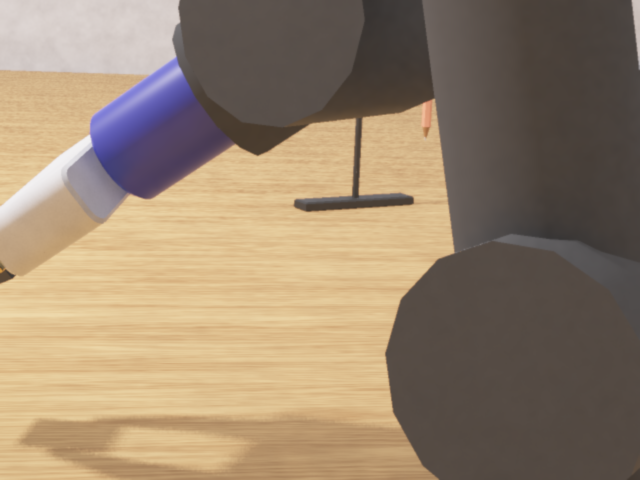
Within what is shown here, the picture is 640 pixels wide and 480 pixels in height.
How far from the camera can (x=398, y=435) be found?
27.64 inches

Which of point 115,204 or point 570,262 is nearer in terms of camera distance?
point 570,262

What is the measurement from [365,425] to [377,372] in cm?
10.6

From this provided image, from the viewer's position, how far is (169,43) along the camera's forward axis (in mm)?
3566

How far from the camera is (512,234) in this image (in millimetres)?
432

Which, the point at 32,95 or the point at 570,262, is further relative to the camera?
the point at 32,95

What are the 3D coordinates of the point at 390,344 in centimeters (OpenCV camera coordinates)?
(2.7, 4.0, 44.9)

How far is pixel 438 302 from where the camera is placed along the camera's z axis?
17.10 inches

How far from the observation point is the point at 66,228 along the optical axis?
22.65 inches

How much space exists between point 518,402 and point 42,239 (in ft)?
0.881

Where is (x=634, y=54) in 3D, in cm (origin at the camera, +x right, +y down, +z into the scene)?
(11.9, -7.0, 44.0)

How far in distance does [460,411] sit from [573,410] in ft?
0.146

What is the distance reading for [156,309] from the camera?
3.135 feet

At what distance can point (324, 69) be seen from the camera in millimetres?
523

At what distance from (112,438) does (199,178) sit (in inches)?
38.53

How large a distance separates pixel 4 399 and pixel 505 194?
1.378 feet

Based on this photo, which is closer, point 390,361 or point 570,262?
point 570,262

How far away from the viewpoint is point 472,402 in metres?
0.433

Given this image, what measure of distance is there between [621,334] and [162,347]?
1.669 ft

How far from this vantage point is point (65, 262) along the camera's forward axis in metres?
1.104

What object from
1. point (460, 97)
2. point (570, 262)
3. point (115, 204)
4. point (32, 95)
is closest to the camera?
point (570, 262)

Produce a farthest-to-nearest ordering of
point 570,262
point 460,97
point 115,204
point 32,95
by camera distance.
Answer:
point 32,95 → point 115,204 → point 460,97 → point 570,262

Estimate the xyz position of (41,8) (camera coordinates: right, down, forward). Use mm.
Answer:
(-833, -692, 3489)
